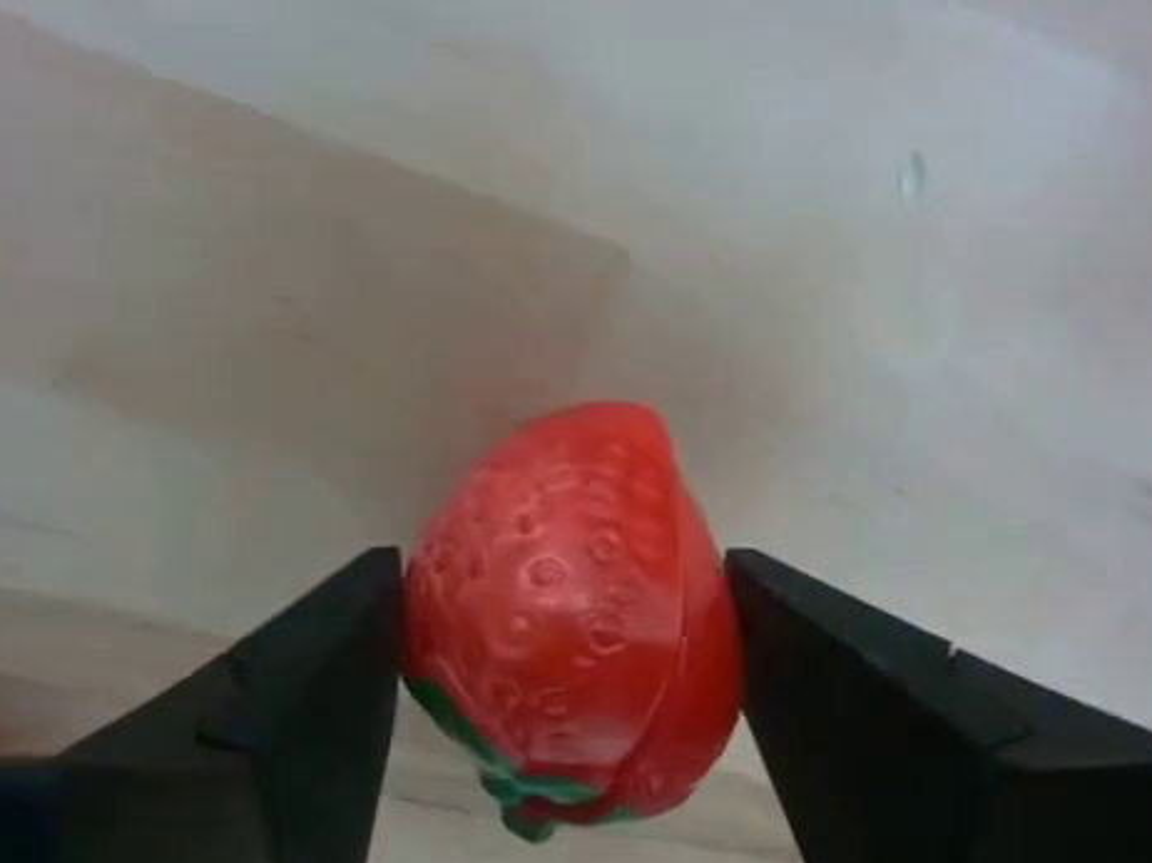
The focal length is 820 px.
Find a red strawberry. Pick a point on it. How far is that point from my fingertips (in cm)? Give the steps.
Where the fingertips would meet: pixel (585, 584), depth ≈ 10.9 cm
Red strawberry: pixel (571, 620), depth ≈ 8.6 cm
Forward = object depth - fingertip depth = 8.6 - 10.9 = -2.3 cm
Right of the fingertips ≈ -0.4 cm
Down from the fingertips ≈ 0.0 cm
Distance = sqrt(forward^2 + right^2 + down^2) = sqrt((-2.3)^2 + (-0.4)^2 + 0.0^2) = 2.3 cm
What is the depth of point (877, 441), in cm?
12.1
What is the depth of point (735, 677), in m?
0.096
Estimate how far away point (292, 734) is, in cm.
6.3
